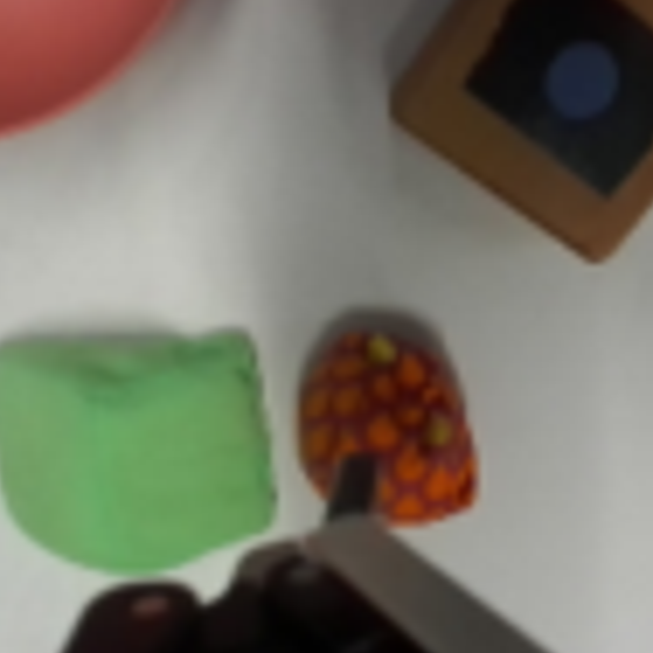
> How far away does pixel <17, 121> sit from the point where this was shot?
Roughly 25.1 centimeters.
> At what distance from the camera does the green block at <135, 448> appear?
Roughly 30.3 centimeters.
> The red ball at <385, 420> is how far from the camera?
Roughly 28.8 centimeters.
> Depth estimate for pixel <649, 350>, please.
Roughly 31.6 centimeters.
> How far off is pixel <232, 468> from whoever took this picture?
Roughly 32.6 centimeters.
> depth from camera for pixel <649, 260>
Roughly 30.5 centimeters.
